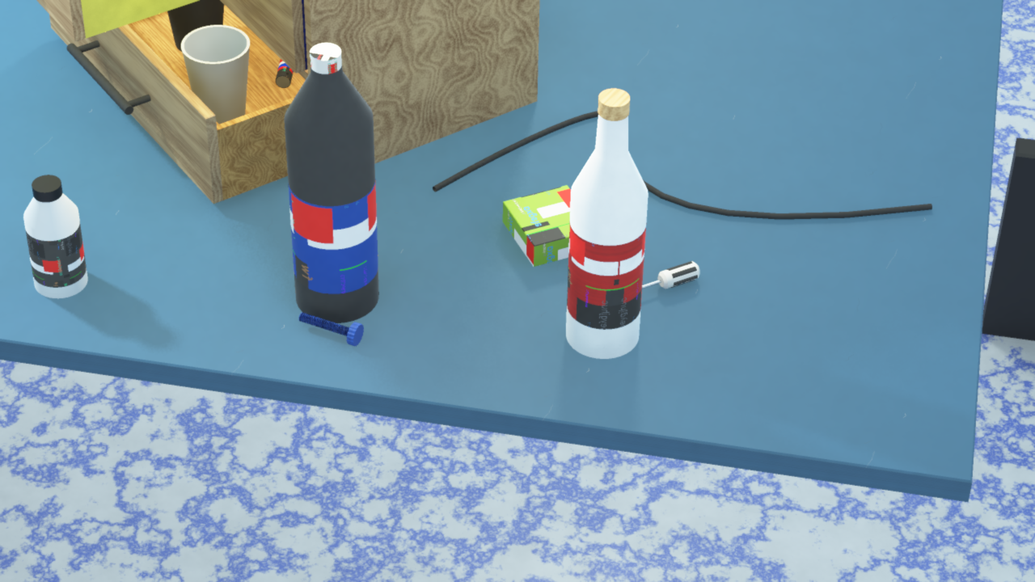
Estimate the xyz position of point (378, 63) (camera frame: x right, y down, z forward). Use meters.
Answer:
(-0.153, -0.250, 2.516)

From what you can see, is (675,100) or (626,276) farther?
(675,100)

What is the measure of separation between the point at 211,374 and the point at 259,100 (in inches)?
17.74

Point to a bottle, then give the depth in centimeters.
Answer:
(606, 240), 225.1 centimeters

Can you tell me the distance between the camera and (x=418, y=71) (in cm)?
255.8

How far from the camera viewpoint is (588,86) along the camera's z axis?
2.721 metres

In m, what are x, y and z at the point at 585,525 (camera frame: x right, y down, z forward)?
(0.100, 0.343, 3.363)

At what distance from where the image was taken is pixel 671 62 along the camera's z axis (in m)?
2.761

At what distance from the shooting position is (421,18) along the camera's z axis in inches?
99.05

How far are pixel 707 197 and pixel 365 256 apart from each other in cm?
43.0

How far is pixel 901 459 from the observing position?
2.246 metres

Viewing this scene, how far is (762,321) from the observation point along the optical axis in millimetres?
2401

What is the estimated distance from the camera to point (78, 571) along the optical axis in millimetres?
3280

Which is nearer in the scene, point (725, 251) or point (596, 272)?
point (596, 272)

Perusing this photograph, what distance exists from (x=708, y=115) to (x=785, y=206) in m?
0.185

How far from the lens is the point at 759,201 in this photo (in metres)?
2.556

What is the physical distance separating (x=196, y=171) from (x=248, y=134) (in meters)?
0.081

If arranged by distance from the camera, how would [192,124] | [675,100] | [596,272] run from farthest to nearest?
1. [675,100]
2. [192,124]
3. [596,272]
